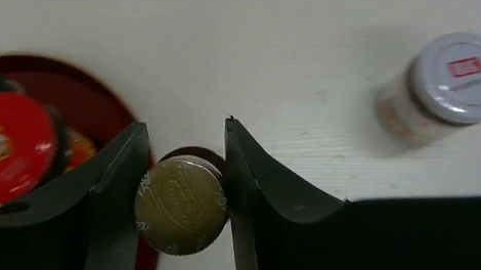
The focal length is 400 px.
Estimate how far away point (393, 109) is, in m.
0.32
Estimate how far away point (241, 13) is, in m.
0.40
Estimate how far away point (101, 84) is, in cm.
36.5
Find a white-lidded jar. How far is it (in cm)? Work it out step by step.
Location: (460, 82)
Edge pixels: (427, 45), (461, 128)
Apparent span = √((461 - 427)² + (128 - 45)²) = 90 px
Actual span ≈ 6.1 cm
Depth = focal length × actual span / apparent span = 400 × 6.1 / 90 = 27.1 cm
